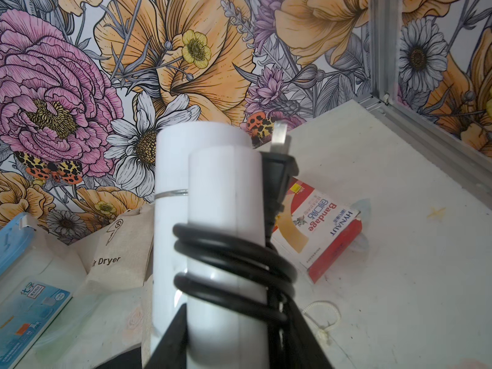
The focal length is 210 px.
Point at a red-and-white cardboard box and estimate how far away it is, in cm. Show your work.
Location: (318, 226)
Edge pixels: (286, 250), (331, 199)
Span in pixels = sqrt((331 - 286)^2 + (250 - 199)^2) = 68 px
Physical span: about 9.8 cm
Depth = focal length * physical span / span in pixels = 210 * 9.8 / 68 = 30.3 cm
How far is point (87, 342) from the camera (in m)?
0.419
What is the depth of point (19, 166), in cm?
56.4
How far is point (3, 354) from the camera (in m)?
0.450
